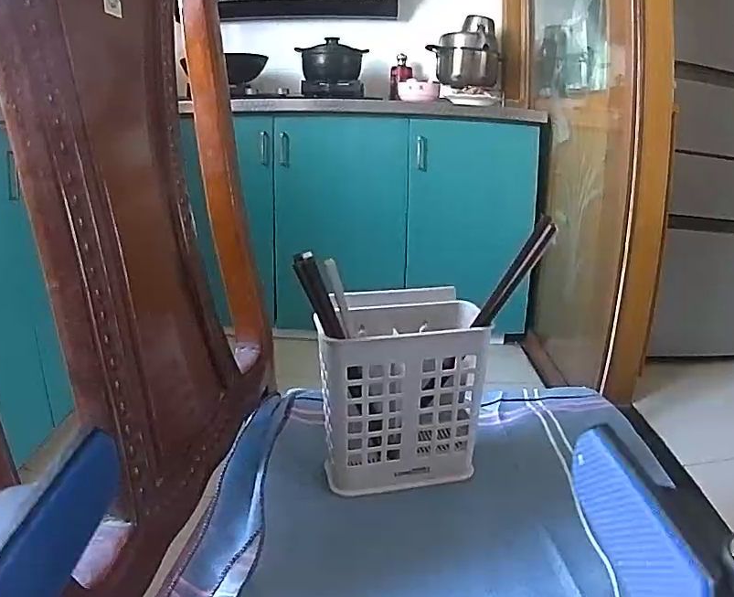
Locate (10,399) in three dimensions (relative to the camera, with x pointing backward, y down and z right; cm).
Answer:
(-93.8, 20.4, -69.9)

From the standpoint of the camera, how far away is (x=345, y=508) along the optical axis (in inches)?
17.45

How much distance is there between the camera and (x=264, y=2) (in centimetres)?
183.3

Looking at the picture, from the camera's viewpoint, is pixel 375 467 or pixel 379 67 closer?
pixel 375 467

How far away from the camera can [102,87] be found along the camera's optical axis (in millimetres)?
301

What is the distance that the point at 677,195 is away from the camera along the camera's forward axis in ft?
5.176

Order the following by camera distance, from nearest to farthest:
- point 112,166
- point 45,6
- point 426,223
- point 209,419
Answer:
point 45,6 → point 112,166 → point 209,419 → point 426,223

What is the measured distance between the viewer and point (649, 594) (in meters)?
0.077

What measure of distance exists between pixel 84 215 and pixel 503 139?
1533mm

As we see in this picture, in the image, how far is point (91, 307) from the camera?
0.279m

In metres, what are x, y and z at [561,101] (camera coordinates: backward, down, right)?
(-1.519, -0.576, 0.578)

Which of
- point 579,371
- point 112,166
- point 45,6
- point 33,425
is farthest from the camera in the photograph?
point 579,371

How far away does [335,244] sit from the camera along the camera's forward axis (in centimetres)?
171.1

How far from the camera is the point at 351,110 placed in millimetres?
1589

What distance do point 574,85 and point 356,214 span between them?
74.5cm

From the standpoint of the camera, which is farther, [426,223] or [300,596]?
[426,223]

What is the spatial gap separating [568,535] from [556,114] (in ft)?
4.730

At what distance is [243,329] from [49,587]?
46.7cm

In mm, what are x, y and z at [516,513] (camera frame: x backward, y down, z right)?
(-433, 178, 125)

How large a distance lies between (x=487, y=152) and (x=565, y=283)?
0.463 meters

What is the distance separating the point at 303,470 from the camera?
487 millimetres

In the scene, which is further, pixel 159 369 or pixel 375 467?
pixel 375 467
